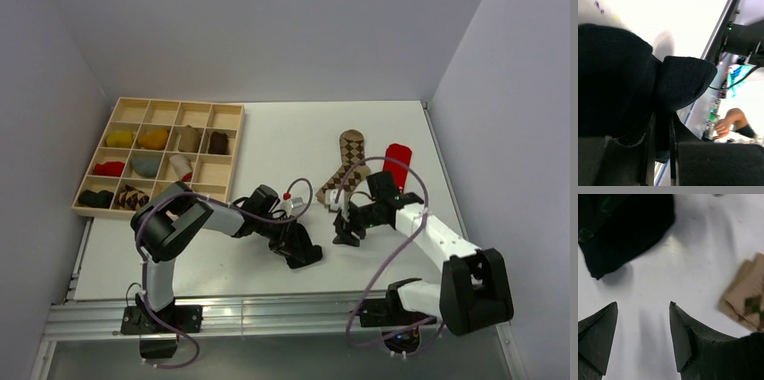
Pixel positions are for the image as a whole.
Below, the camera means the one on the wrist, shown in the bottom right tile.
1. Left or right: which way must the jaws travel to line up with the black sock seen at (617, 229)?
left
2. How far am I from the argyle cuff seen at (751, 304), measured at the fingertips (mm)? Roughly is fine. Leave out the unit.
144
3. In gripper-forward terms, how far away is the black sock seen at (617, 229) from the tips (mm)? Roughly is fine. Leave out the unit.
108
